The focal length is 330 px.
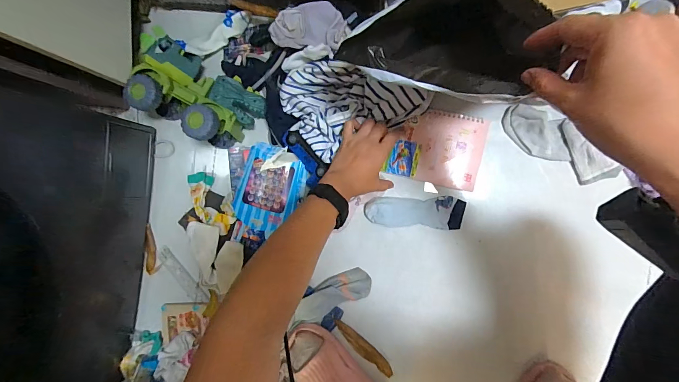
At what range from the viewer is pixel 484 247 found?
1.904 feet

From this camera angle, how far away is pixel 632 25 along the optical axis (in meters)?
0.193

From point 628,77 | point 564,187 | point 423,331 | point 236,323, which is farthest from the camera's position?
point 423,331

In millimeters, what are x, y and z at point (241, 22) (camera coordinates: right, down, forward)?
(-184, -317, 611)

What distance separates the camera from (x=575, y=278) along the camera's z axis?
0.561m

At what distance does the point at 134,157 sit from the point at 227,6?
0.329m

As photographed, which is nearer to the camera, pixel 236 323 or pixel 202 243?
pixel 236 323

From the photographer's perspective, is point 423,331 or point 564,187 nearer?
point 564,187

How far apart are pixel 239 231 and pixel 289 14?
397 millimetres

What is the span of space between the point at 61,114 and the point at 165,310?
398mm

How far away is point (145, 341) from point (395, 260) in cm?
51.1

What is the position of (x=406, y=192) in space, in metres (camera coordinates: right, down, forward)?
(0.120, 0.003, 0.586)

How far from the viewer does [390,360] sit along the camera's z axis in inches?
24.08

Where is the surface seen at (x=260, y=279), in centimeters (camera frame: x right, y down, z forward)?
(-7.4, 8.3, 30.4)

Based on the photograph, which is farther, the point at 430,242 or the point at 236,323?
the point at 430,242

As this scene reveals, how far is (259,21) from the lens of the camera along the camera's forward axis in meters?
0.631

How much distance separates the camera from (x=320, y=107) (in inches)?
23.46

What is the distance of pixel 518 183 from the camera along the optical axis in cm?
57.3

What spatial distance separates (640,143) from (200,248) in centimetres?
61.8

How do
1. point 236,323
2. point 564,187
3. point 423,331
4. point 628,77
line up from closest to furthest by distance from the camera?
point 628,77 → point 236,323 → point 564,187 → point 423,331

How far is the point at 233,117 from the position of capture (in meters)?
0.569

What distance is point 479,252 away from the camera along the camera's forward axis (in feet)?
1.912

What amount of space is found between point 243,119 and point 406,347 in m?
0.520
